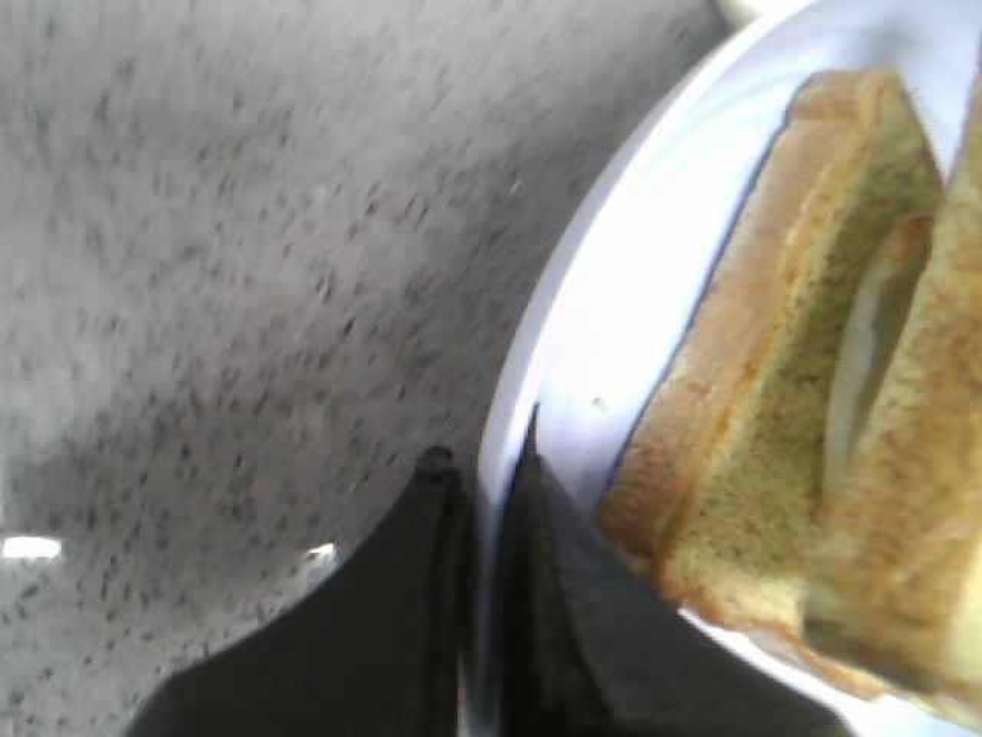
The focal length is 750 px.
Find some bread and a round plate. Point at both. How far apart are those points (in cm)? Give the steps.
Bread: at (711, 502), depth ≈ 14.4 cm
Round plate: at (622, 283), depth ≈ 15.1 cm
Offset across the image ≈ 4.5 cm
Depth offset = 15.1 - 14.4 = 0.7 cm
Straight-line distance = sqrt(offset across the image^2 + depth offset^2) = sqrt(4.5^2 + 0.7^2) = 4.6 cm
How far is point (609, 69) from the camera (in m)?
0.198
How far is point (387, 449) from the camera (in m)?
0.178
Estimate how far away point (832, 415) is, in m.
0.153
